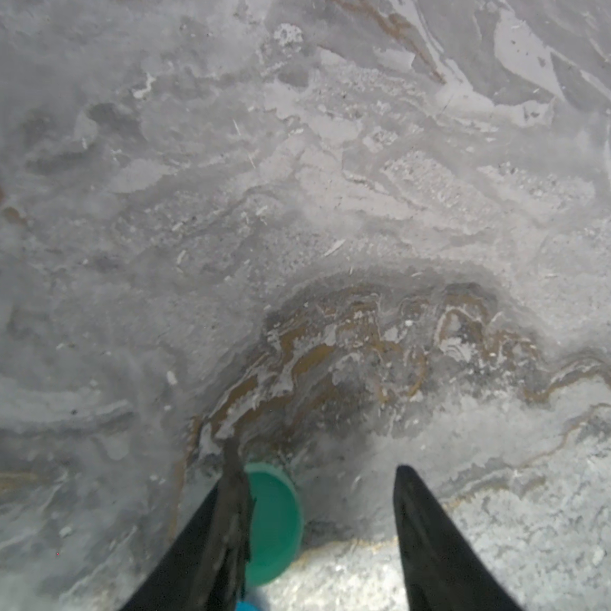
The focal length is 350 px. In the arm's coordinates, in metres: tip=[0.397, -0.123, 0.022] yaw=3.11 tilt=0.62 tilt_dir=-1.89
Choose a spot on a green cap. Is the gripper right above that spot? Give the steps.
Green cap: at (274, 522)
Where the gripper would land: (314, 470)
Offset right in the picture ≈ -0.013 m
Offset up in the picture ≈ -0.009 m
Picture right, in the arm's axes = (cos(yaw), sin(yaw)) = (cos(3.11), sin(3.11)) = (-1.000, 0.032)
Picture up, in the arm's axes = (-sin(yaw), cos(yaw)) = (-0.032, -1.000)
Move = offset right × picture right + offset up × picture up = -0.013 × (-1.000, 0.032) + (-0.009) × (-0.032, -1.000) = (0.013, 0.009) m
New position = tip + move = (0.397, -0.123) + (0.013, 0.009) = (0.410, -0.114) m
Length of the move = √(0.013² + 0.009²) = 0.016 m
Lined up (within 0.02 m)? 0.016 < 0.02, so yes
